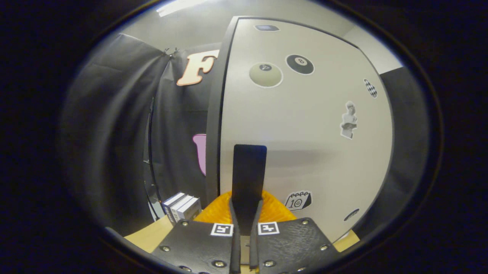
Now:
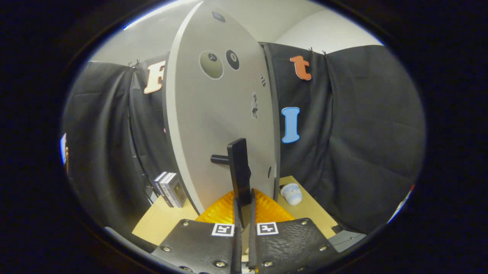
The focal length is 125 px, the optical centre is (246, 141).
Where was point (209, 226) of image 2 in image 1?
on the gripper
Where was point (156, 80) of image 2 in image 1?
[195, 71]
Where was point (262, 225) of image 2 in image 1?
on the gripper
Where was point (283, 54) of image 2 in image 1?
hidden
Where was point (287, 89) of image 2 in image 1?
hidden
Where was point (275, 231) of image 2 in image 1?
on the gripper
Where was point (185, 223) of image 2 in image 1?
on the gripper
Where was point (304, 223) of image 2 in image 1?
on the gripper
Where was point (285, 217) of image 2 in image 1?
on the gripper
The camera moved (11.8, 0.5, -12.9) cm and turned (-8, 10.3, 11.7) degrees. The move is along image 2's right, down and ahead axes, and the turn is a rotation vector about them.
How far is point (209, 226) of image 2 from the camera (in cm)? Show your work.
Match in image 1: it moves with the camera, so can't triangulate
Depth ≈ 6.3 cm
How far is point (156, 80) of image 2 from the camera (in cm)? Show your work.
Match in image 1: (195, 71)
Lens distortion: too large to triangulate
Depth ≈ 57.2 cm
